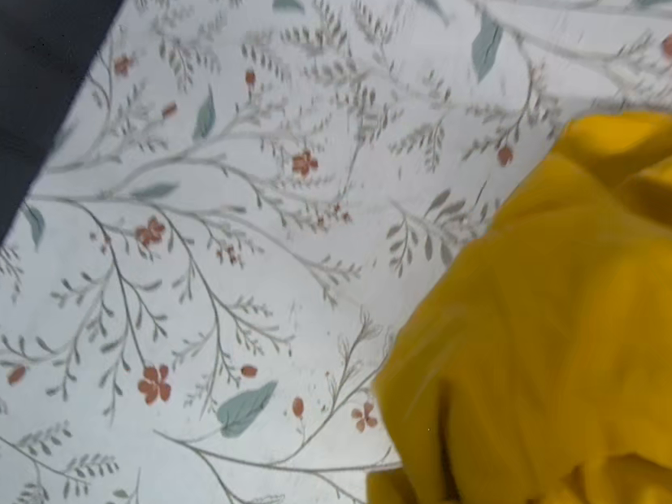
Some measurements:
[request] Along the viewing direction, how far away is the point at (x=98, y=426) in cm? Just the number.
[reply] 30.9
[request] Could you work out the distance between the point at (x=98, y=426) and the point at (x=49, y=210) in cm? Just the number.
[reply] 12.1
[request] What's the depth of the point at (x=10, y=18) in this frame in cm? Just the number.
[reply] 37.3
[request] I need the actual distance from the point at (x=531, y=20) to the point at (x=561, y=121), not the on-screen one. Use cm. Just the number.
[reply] 5.9
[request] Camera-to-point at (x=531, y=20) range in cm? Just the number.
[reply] 27.6
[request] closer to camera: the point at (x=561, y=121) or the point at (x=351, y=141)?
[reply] point at (x=561, y=121)
